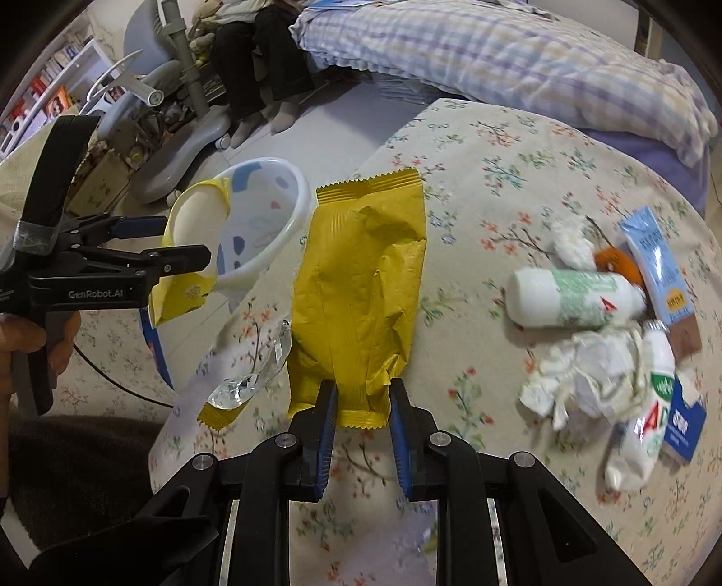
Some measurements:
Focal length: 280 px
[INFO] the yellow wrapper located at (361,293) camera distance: 11.6 centimetres
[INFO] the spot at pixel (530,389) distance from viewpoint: 14.6 centimetres
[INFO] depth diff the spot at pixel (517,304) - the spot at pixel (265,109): -69.5 centimetres
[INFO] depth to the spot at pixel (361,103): 79.9 centimetres
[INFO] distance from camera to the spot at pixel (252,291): 22.2 centimetres
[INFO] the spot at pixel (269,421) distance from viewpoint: 17.3 centimetres
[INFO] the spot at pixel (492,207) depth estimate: 19.6 centimetres
